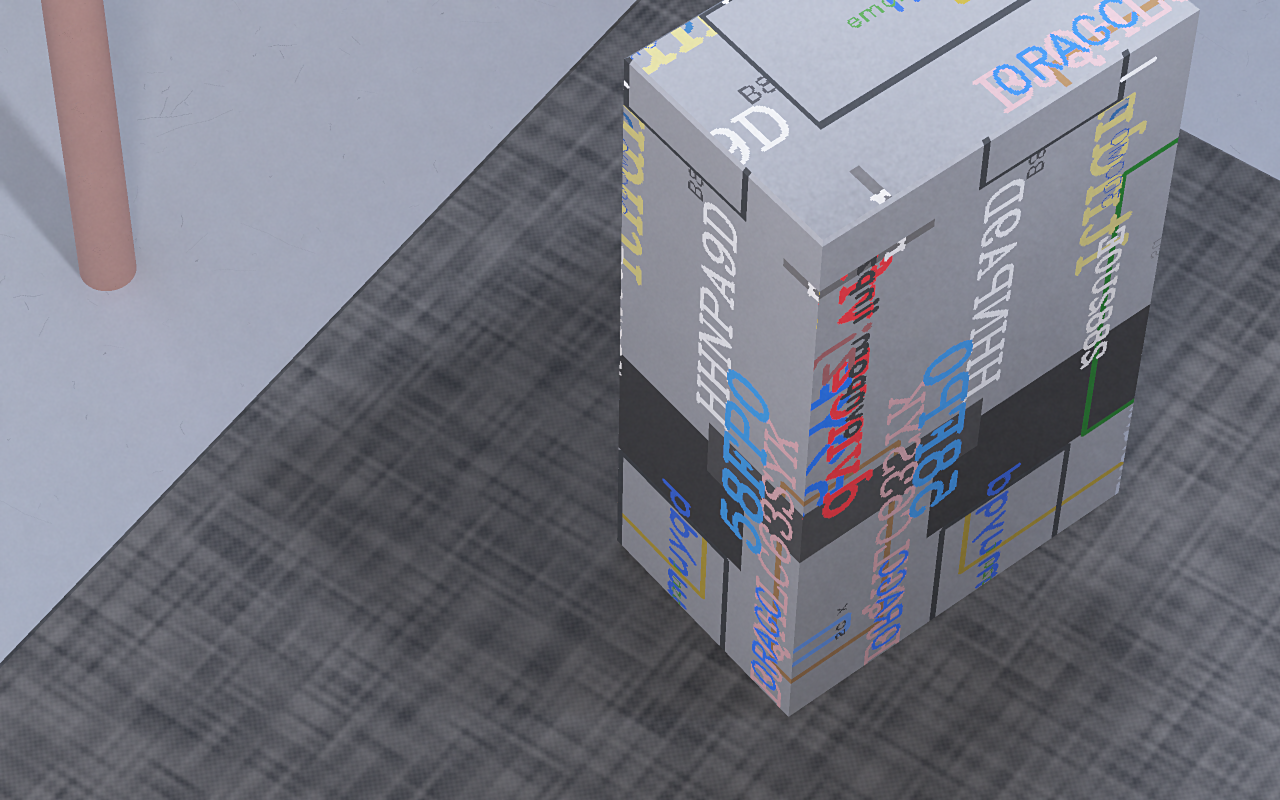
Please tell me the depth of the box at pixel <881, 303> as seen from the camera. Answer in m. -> approximately 0.901 m
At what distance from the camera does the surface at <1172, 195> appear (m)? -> approximately 1.099 m
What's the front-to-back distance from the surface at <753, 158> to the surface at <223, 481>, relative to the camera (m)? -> approximately 0.162 m
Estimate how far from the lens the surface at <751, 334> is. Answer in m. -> approximately 0.916 m
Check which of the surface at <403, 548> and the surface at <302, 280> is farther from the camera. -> the surface at <302, 280>
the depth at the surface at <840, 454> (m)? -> approximately 0.934 m
